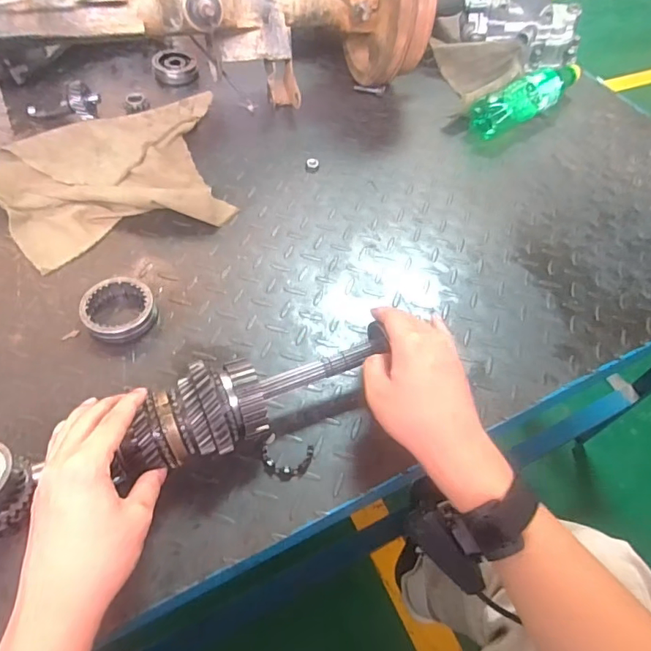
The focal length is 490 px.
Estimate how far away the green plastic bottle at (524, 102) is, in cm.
76.9
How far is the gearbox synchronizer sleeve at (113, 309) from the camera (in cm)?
49.9
